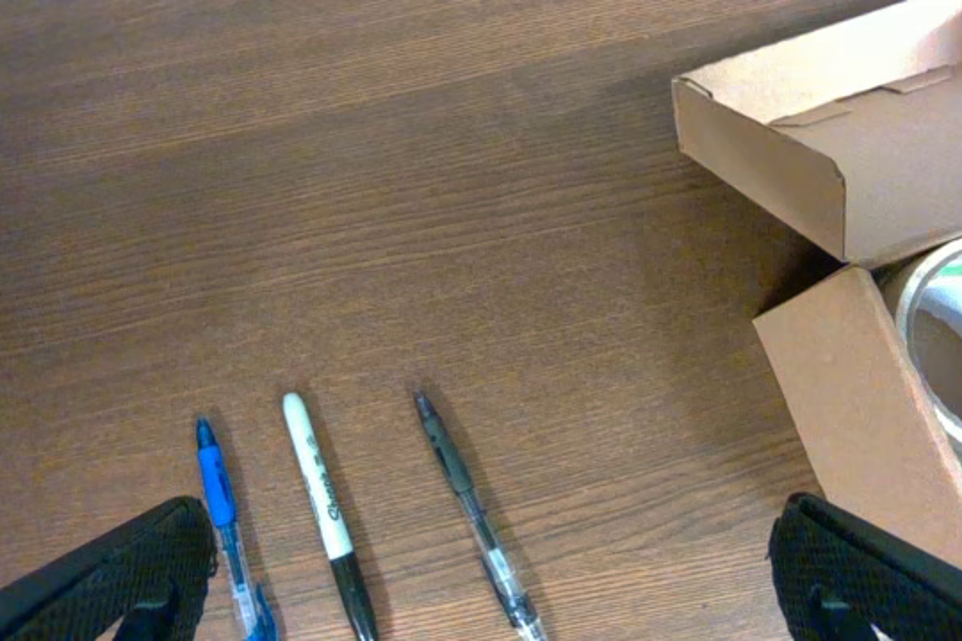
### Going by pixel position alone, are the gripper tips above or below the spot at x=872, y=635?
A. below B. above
B

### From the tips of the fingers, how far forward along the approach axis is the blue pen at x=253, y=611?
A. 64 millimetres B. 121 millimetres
B

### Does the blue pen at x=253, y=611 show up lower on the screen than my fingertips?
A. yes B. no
A

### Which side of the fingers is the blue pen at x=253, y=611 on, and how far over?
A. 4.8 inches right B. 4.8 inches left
B

